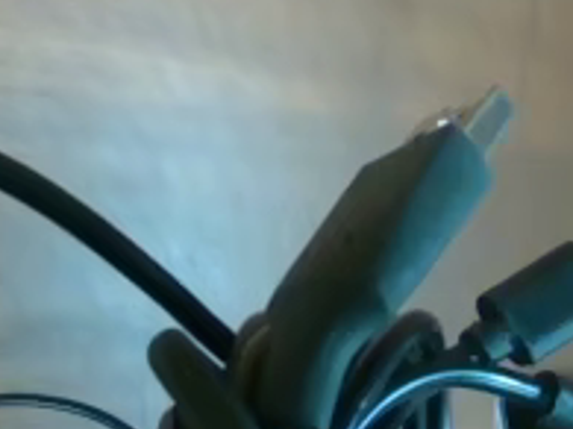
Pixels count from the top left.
Quick one: pixel (304, 389) or pixel (318, 157), which is farther out from the camera?
pixel (318, 157)
What depth would a depth sensor at the camera report for pixel (180, 215) in centimeters? Just the number.
31.3
Check whether the distance from the camera to pixel (521, 160) is below 100 centimeters. Reply YES or NO.
YES
Measure how far pixel (521, 160) and pixel (60, 301) are from each other. In centimeters, please. Just the number.
25.4
Determine whether pixel (274, 365) is located at a distance greater than 4 centimeters from the camera. Reply YES or NO.
YES
Range to pixel (60, 301) in centimeters? Just the number.
28.3
Estimate depth: pixel (24, 22). In centimeters, please. Just the number.
27.0
How far apart, point to point, are pixel (318, 157) and pixel (274, 365) in centimeters? Just the number.
26.9
